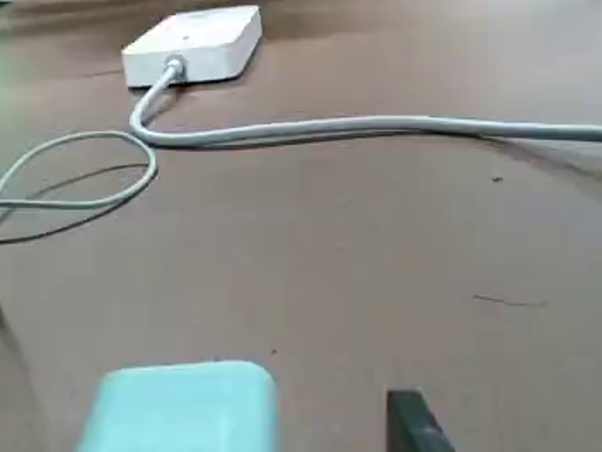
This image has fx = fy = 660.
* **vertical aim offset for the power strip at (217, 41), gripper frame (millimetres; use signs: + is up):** +108
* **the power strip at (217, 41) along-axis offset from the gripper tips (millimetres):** 337
